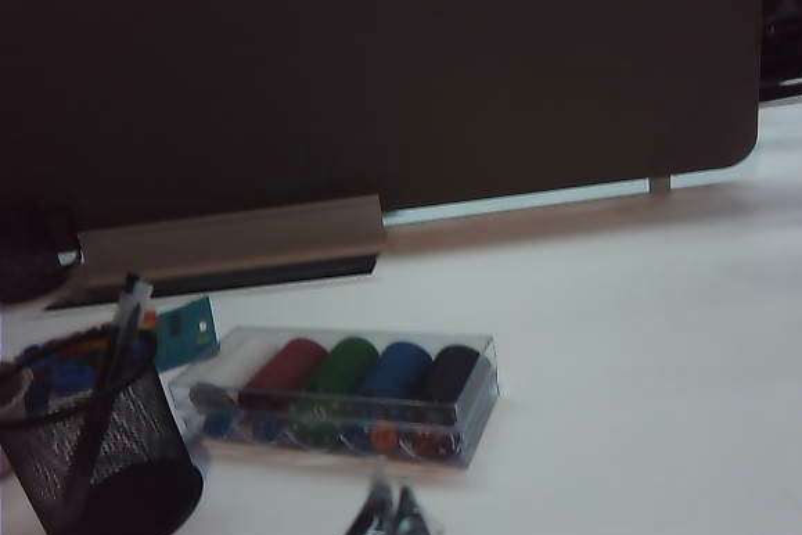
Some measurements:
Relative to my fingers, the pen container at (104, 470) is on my left.
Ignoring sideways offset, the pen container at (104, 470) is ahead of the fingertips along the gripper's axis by 151 mm.
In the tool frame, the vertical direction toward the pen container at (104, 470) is down.
